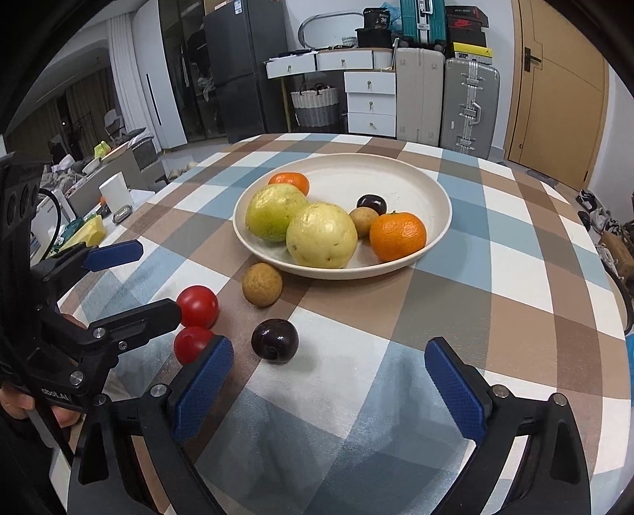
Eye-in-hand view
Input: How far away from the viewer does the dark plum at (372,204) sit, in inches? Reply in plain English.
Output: Along the camera's viewing axis, the dark plum at (372,204) is 7.7 inches out.
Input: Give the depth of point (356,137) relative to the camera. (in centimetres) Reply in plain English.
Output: From the viewpoint of this photo, point (356,137) is 39.8 centimetres away.
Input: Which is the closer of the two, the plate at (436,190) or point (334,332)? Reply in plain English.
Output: In the depth comparison of the plate at (436,190) and point (334,332), the closer one is point (334,332).
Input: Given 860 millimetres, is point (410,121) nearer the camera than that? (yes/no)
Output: No
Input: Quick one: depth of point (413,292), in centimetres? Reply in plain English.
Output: The camera is separated from point (413,292) by 16.2 centimetres.
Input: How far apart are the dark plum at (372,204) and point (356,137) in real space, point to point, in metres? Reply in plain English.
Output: The Euclidean distance from the dark plum at (372,204) to point (356,137) measures 0.282 metres.
